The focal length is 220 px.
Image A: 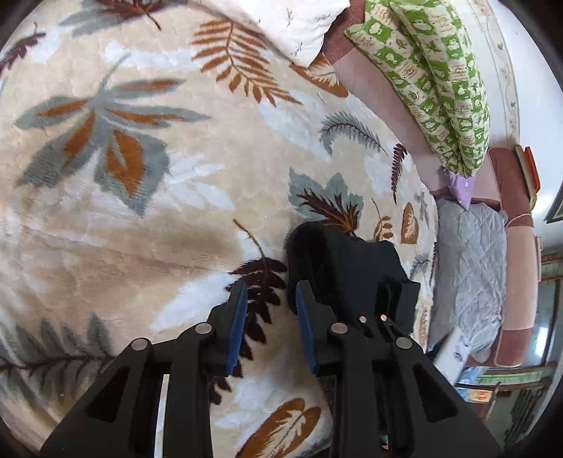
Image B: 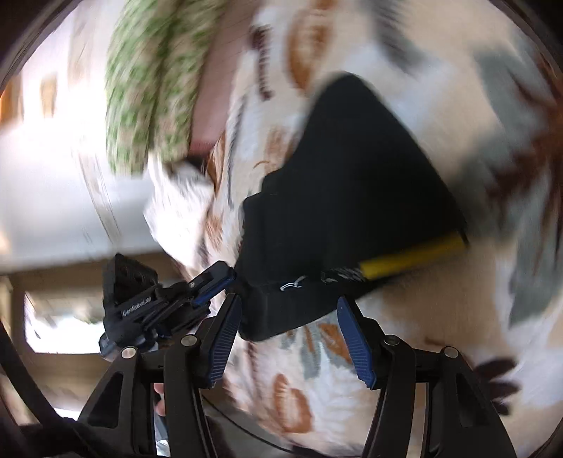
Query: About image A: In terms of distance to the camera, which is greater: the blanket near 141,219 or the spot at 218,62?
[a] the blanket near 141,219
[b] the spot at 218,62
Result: b
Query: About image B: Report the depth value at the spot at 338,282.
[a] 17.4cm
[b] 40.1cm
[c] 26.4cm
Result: a
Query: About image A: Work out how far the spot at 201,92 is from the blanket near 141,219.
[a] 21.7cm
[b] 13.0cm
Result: b
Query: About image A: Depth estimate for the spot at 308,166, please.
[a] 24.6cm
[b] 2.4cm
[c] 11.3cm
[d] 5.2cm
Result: a
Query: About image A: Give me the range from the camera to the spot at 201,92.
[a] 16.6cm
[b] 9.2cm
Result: a
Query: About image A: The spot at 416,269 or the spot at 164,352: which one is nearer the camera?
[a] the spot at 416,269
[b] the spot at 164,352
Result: b
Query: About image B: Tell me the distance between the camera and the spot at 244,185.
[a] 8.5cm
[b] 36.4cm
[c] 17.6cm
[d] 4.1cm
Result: b
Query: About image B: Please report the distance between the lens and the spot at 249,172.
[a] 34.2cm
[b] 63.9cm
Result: a
